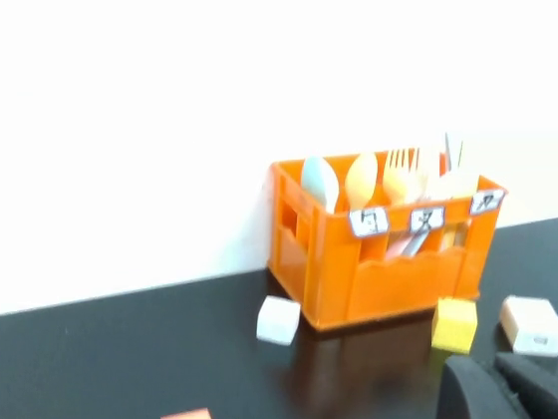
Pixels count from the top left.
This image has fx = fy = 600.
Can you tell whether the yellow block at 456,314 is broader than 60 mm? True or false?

false

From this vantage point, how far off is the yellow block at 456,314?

approximately 22.7 in

